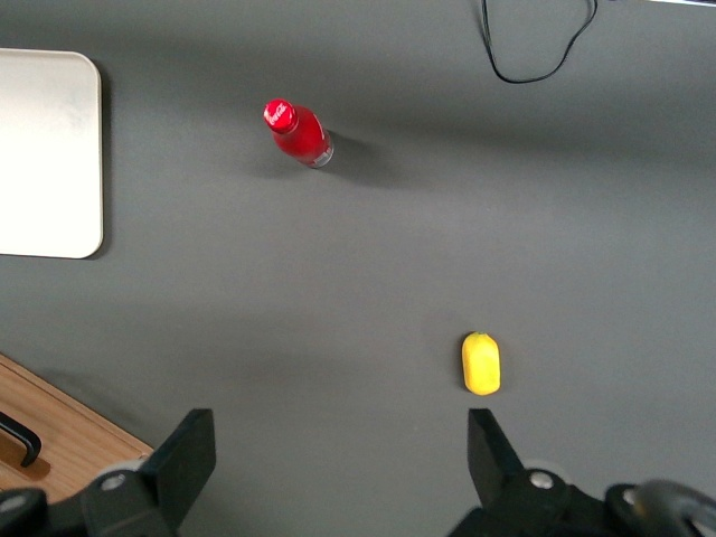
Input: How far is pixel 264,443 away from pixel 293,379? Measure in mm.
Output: 103
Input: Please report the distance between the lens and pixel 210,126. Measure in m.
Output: 0.568
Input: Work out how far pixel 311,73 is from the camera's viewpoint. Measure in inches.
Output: 21.9
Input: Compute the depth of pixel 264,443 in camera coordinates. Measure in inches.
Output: 24.6
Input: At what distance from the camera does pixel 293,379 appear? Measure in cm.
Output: 60.9
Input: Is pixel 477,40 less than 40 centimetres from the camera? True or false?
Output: false
